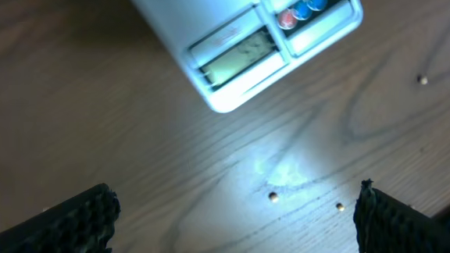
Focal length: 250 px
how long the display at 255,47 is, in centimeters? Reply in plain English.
The actual length of the display at 255,47 is close to 6.1 centimeters.
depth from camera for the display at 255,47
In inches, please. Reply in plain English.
The camera sees the display at 255,47 at a depth of 8.1 inches.
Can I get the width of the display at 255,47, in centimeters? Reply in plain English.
For the display at 255,47, the width is 2.0 centimeters.
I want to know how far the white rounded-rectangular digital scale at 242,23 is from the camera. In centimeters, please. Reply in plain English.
In camera coordinates, the white rounded-rectangular digital scale at 242,23 has a depth of 19.8 centimeters.
